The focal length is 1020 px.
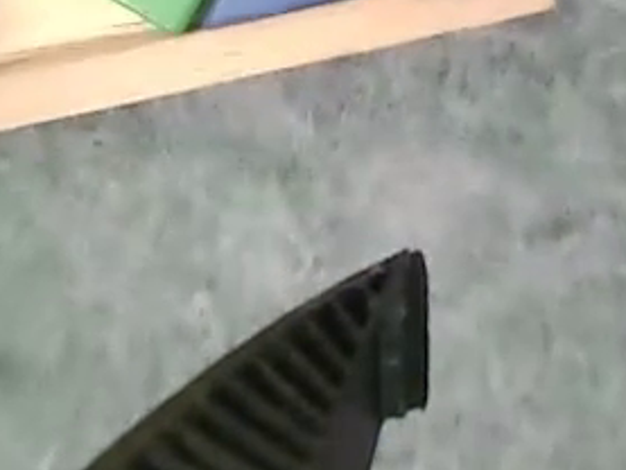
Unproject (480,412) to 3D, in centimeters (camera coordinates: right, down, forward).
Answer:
(3.5, 3.8, 21.9)

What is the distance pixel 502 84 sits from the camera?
0.18 m

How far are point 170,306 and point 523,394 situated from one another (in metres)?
0.07

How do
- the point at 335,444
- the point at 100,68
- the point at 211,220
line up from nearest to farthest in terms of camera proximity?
the point at 335,444 → the point at 100,68 → the point at 211,220

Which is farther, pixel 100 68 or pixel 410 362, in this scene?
pixel 100 68

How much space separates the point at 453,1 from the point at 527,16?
0.054 ft

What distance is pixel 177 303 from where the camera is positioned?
219 millimetres

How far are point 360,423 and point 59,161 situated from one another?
11.4cm

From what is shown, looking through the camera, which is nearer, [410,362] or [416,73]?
[410,362]

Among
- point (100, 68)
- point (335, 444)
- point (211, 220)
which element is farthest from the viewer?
point (211, 220)

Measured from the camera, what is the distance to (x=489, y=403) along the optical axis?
0.22 metres

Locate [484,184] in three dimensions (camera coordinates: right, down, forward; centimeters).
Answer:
(3.3, -0.9, 19.4)

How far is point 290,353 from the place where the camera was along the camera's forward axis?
0.11 m

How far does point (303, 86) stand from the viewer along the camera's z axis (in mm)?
193

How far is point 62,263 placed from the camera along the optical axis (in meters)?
0.22

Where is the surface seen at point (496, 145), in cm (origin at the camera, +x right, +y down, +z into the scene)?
(3.4, -1.7, 19.0)

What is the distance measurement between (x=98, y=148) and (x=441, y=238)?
68 millimetres

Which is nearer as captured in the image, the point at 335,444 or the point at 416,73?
the point at 335,444

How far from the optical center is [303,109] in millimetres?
195

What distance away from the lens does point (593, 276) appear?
0.20 m

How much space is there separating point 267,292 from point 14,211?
5.2 centimetres

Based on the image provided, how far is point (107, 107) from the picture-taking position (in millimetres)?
201

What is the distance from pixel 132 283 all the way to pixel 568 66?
0.324ft
